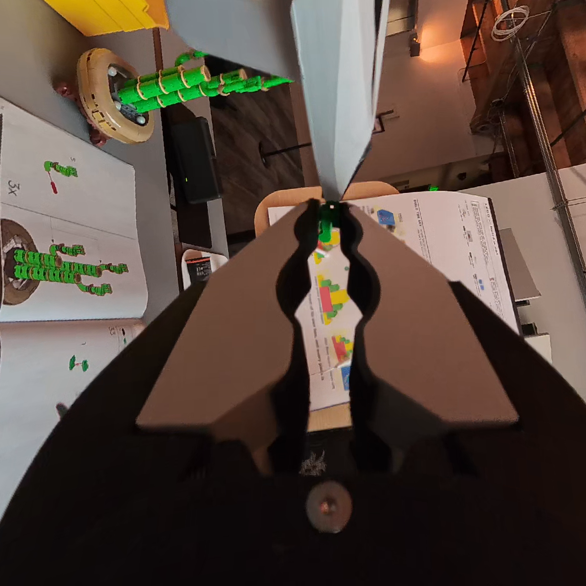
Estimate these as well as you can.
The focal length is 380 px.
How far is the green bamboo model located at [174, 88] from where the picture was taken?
15.8 in

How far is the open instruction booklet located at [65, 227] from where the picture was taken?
15.8 in

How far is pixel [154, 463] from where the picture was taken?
2.6 in

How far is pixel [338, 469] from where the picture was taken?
17.5 in

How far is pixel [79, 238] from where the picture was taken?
16.4 in

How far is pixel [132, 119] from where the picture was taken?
17.5 in

